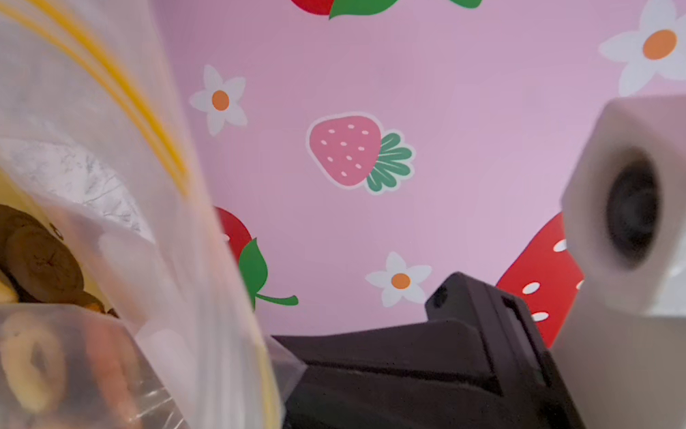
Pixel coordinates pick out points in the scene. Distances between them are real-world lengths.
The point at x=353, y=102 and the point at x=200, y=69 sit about 5.9 inches from each other.
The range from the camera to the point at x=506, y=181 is 18.3 inches.
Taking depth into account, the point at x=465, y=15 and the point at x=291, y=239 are 9.7 inches apart.
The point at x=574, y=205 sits 4.0 inches from the camera.
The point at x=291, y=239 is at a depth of 19.9 inches.
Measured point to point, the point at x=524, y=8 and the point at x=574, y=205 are 13.8 inches apart.
